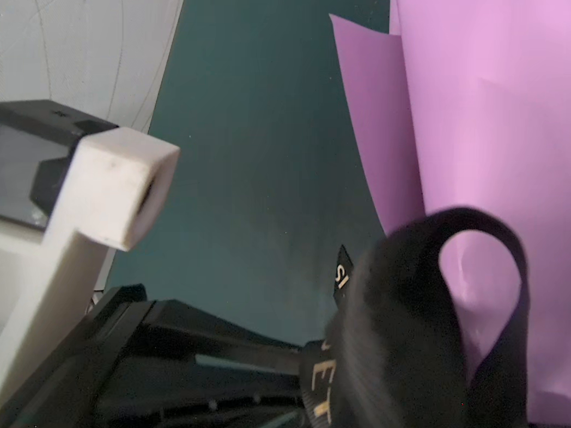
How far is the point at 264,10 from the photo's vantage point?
1.239 ft

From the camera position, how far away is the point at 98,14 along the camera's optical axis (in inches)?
21.71

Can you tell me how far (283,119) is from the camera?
0.33 meters

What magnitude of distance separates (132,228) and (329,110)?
192 millimetres

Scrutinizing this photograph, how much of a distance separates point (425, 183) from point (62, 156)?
122 millimetres

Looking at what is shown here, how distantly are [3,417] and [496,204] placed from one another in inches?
6.00

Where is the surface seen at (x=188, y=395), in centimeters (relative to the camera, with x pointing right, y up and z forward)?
(-2.9, -5.5, 13.8)

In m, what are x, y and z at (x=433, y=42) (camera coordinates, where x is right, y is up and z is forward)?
(0.058, 0.063, 0.129)

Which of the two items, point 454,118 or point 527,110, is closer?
point 527,110

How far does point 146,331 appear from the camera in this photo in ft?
0.46

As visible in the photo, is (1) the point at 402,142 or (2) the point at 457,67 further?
(1) the point at 402,142

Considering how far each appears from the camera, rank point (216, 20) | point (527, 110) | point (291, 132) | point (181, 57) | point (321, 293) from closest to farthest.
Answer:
point (527, 110), point (321, 293), point (291, 132), point (216, 20), point (181, 57)

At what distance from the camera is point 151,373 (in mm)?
139

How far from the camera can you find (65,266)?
12.9 cm

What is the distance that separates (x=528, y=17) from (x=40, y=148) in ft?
0.50

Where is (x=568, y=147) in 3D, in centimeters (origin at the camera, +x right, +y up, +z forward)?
(8.5, 1.8, 9.4)

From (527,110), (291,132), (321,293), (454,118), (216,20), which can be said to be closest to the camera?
(527,110)

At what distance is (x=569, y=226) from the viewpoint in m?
0.10

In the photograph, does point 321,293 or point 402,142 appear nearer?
point 402,142

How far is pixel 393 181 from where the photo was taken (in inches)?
5.79

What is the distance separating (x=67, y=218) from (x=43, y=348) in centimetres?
3.8

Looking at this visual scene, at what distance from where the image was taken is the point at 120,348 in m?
0.14

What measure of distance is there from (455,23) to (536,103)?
0.04 m
